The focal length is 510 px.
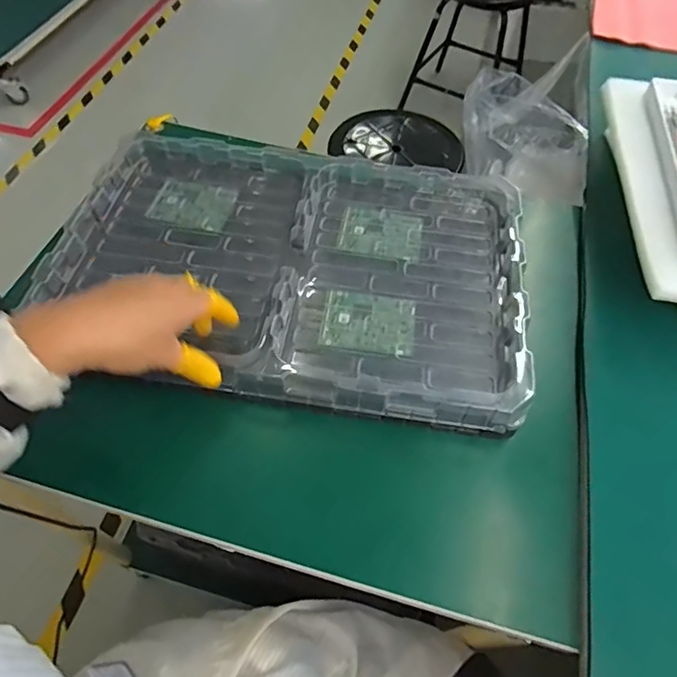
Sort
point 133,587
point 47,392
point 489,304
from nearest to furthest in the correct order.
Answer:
point 47,392
point 489,304
point 133,587

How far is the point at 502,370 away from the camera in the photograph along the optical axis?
469mm

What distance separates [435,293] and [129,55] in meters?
2.066

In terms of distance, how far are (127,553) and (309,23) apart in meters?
2.168

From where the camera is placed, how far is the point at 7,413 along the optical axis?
34.1 centimetres

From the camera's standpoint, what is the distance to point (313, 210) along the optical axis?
569 mm

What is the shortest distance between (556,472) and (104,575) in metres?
0.923

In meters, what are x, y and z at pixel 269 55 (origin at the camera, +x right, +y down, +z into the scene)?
(-0.299, -1.240, 2.217)

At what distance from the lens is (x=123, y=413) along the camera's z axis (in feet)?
1.443

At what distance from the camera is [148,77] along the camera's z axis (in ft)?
6.670

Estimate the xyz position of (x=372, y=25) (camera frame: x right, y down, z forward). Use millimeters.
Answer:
(150, -1356, 2195)

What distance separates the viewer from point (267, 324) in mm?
469

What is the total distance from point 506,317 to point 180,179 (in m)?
0.412

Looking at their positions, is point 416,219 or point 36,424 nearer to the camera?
point 36,424

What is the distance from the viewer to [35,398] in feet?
1.080

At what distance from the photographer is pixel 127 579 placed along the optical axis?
3.384 ft

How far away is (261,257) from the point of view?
541 millimetres

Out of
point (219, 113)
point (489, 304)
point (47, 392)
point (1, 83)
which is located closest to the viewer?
point (47, 392)

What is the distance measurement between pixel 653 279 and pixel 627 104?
0.286m

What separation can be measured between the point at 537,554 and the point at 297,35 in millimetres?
2305

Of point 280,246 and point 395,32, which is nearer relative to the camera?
point 280,246

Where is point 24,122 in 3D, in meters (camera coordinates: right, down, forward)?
(-1.152, -0.794, 1.855)

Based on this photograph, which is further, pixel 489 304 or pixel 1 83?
pixel 1 83
